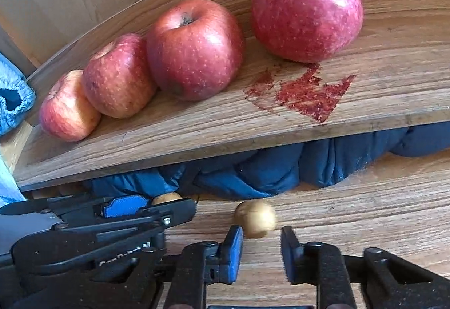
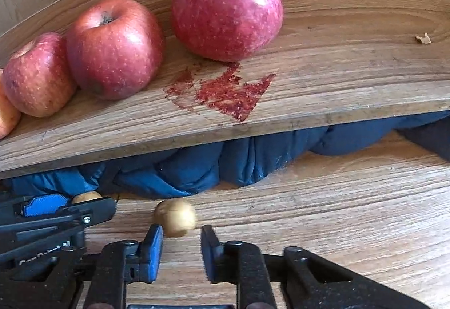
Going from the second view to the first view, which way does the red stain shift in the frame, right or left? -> right
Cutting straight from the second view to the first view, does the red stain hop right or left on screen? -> right
